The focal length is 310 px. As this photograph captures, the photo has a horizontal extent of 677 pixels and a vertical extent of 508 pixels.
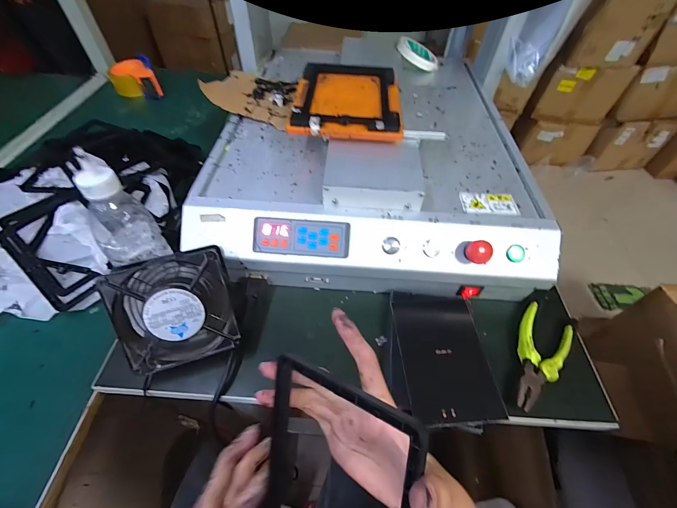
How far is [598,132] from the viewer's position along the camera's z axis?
1.766 metres

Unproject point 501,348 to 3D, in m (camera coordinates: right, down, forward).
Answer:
(0.207, 0.120, 0.389)

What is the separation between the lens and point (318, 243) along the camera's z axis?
1.210 ft

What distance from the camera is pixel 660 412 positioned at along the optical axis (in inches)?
22.00

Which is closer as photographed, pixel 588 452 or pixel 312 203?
pixel 312 203

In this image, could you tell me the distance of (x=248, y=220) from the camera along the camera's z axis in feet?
1.212

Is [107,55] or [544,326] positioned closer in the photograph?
[544,326]

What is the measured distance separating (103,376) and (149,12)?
1.874 meters

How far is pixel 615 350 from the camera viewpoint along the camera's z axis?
0.663 meters

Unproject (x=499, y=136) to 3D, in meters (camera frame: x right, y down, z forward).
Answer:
(0.259, -0.189, 0.491)

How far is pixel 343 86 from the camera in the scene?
474 mm

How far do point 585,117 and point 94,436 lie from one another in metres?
2.584

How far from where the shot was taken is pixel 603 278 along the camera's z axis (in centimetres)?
143.8

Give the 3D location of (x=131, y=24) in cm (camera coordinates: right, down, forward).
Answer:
(-100.2, -110.9, 147.9)

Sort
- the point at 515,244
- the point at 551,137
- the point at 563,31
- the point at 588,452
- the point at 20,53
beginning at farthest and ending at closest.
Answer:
the point at 551,137, the point at 20,53, the point at 588,452, the point at 563,31, the point at 515,244

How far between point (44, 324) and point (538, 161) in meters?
2.261

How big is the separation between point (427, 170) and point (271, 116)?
10.24 inches

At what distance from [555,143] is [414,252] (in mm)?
1977

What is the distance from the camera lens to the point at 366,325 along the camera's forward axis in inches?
16.50

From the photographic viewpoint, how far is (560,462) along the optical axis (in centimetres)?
68.9

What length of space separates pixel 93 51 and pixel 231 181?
77.5cm

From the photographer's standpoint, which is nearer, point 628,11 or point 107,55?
point 107,55

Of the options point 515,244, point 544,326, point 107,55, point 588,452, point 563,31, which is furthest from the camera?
point 107,55
